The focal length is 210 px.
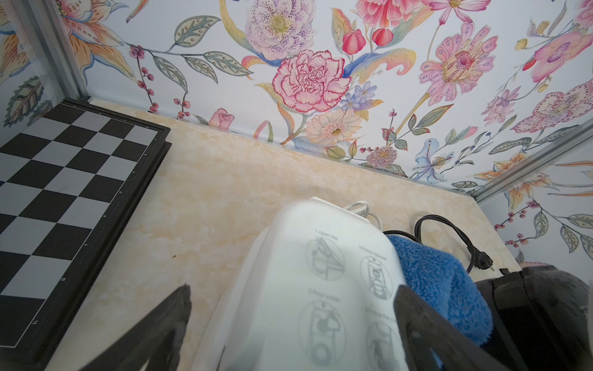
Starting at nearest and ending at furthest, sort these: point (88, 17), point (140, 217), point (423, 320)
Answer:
point (423, 320) → point (140, 217) → point (88, 17)

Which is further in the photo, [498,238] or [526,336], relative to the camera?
[498,238]

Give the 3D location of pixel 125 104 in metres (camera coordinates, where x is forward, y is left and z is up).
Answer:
(0.434, 0.352, 0.149)

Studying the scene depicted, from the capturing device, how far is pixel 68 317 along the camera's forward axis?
219 mm

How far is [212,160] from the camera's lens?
414mm

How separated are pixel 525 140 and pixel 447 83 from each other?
1.238ft

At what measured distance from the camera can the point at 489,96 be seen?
485 mm

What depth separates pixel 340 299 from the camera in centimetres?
9.8

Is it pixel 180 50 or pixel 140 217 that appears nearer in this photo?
pixel 140 217

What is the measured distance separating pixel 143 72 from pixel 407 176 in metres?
0.740

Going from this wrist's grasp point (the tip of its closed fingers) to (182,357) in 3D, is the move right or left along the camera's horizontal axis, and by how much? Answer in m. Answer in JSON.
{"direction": "left", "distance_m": 0.129}

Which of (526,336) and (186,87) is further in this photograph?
(186,87)

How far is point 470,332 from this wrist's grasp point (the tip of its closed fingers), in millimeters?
111

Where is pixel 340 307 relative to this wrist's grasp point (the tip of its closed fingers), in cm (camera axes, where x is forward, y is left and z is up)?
(0.0, -2.2, -0.4)

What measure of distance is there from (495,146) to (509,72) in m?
0.245

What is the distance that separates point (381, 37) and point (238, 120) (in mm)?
327

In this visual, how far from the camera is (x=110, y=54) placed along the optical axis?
0.369m

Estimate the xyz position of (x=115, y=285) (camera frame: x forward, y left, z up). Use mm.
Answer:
(255, 219, -120)

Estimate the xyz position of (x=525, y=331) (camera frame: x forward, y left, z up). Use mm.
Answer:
(180, -201, -123)

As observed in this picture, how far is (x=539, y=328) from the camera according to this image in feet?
0.569

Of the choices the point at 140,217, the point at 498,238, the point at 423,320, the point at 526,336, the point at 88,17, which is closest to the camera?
the point at 423,320

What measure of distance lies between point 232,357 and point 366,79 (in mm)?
476

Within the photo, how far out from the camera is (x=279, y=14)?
344 millimetres

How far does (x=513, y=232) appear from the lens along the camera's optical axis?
2.231ft

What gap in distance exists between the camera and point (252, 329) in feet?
0.279

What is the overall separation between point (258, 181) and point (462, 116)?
52.7cm

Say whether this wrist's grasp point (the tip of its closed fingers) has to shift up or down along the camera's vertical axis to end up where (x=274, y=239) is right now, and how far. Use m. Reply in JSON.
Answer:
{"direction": "up", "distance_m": 0.020}
